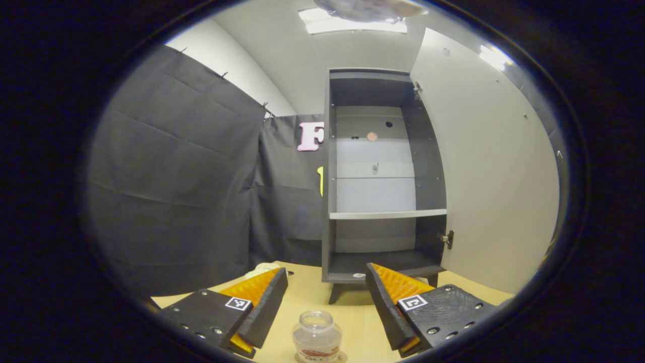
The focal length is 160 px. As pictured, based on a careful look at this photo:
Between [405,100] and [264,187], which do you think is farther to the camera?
[264,187]

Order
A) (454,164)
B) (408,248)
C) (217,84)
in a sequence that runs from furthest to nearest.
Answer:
(217,84), (408,248), (454,164)

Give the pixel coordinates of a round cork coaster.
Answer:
[340, 358]

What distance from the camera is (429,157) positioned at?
0.491 meters

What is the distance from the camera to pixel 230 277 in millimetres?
809

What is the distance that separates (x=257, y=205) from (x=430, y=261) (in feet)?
3.587

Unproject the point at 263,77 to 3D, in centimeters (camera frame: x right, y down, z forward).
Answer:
(-86.6, -178.7, 176.3)

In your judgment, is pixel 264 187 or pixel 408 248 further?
pixel 264 187

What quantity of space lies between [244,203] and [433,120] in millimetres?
1234

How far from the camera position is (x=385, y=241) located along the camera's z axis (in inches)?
24.98

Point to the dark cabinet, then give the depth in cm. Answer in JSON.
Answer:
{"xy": [378, 177], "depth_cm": 69.8}

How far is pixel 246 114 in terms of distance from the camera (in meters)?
1.154

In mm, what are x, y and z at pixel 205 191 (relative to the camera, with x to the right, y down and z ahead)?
(-739, 55, 833)

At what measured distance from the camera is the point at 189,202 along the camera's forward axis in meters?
0.713

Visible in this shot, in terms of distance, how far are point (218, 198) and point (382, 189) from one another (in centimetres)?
99.3

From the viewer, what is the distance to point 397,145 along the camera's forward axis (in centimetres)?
71.7

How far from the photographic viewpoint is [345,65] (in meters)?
1.647

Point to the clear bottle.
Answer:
(317, 339)

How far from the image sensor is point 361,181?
704 mm

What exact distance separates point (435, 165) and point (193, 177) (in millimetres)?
1216
